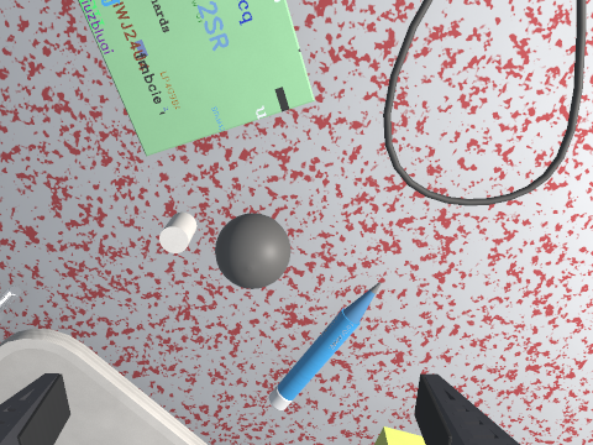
the cap at <178, 233> depth value = 24.2 cm
estimated 3D distance, the spot at <285, 146> to the ball at <252, 251> = 6.4 cm
the spot at <538, 155> camera depth = 25.2 cm
lens-to-ball at <252, 251> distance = 22.7 cm
camera depth of the marker at <321, 351> = 28.4 cm
larger camera distance the spot at <420, 233> or the spot at <171, 425> = the spot at <171, 425>
